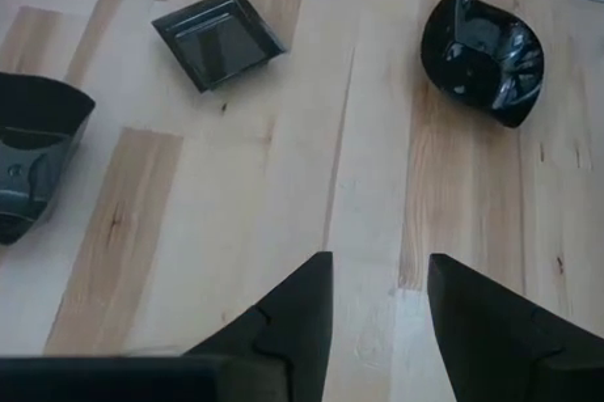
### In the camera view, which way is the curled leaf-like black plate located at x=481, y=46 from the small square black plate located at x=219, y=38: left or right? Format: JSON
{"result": "right"}

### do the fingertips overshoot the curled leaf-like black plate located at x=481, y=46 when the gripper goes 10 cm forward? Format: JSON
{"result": false}

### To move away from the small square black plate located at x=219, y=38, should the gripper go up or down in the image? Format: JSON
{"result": "down"}

